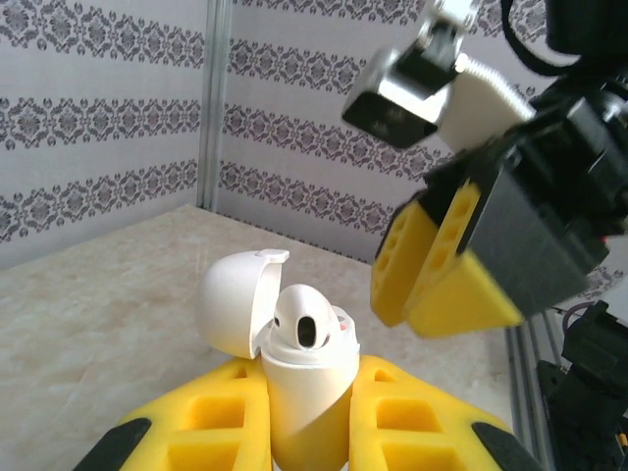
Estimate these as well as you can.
In camera coordinates, the open charging case seen at [304, 388] has a depth of 2.9 inches.
The estimated distance from the open charging case seen at [304, 388] to pixel [478, 370] is 20.9 inches.
Measured from the camera, pixel [478, 370] is 20.7 inches away.
Seen from the camera, pixel [98, 156] lies at a depth of 26.4 inches.
